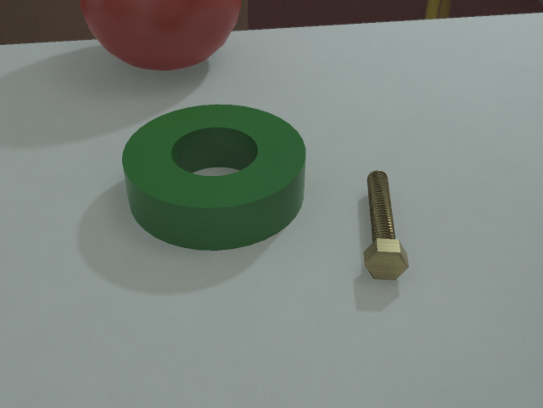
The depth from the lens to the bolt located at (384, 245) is 20.7 cm.
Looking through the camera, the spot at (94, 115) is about 29.3 cm away.
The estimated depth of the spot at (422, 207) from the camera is 24.2 cm.
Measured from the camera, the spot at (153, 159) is 23.3 cm away.
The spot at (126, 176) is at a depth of 22.6 cm.
